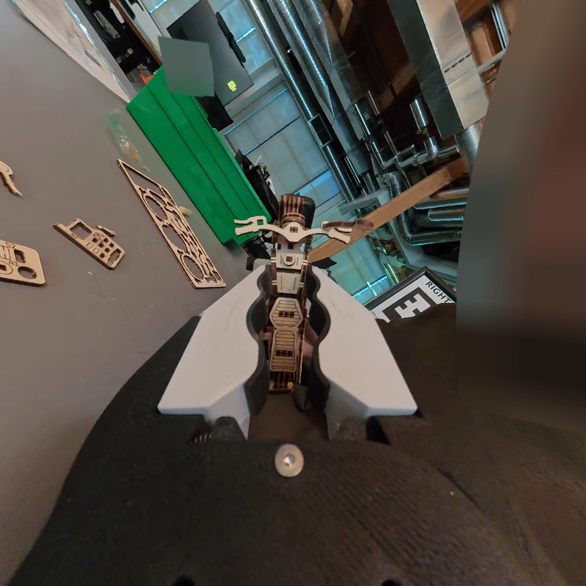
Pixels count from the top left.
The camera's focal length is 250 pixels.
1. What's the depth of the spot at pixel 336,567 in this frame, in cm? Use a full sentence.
The spot at pixel 336,567 appears at a camera distance of 3.8 cm.
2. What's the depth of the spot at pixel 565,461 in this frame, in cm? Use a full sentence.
The spot at pixel 565,461 appears at a camera distance of 16.0 cm.
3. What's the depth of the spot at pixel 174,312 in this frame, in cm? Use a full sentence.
The spot at pixel 174,312 appears at a camera distance of 21.1 cm.
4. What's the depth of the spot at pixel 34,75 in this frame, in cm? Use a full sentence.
The spot at pixel 34,75 appears at a camera distance of 22.1 cm.
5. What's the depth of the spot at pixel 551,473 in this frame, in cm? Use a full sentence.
The spot at pixel 551,473 appears at a camera distance of 15.7 cm.
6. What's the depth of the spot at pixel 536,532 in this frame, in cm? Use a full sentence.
The spot at pixel 536,532 appears at a camera distance of 13.8 cm.
